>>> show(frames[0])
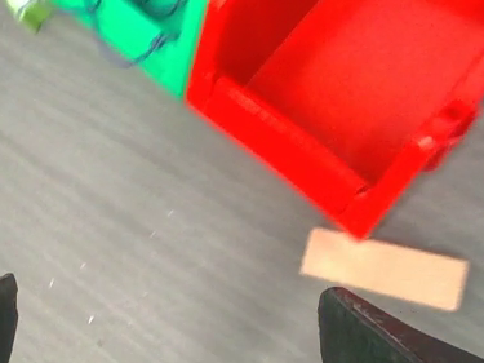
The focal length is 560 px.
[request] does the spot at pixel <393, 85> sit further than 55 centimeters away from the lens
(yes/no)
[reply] No.
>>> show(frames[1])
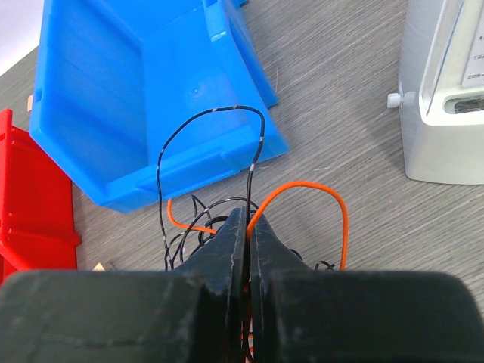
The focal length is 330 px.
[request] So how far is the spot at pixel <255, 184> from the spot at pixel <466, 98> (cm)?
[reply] 15.5 centimeters.
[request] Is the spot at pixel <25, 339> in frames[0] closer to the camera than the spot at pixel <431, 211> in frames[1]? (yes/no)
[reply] No.
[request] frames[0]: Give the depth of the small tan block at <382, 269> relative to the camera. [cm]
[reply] 28.1 centimeters.
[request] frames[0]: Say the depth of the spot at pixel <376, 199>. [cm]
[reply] 25.5 centimeters.
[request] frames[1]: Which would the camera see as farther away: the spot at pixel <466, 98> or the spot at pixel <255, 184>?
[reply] The spot at pixel <255, 184>.
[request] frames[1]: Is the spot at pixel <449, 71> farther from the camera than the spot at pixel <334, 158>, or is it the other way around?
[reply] The spot at pixel <334, 158>.
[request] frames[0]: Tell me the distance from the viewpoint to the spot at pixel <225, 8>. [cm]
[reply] 26.2 centimeters.
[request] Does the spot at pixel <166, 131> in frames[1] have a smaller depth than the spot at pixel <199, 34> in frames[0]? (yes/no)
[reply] No.
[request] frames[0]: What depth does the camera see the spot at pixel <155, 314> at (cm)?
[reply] 31.0 centimeters.
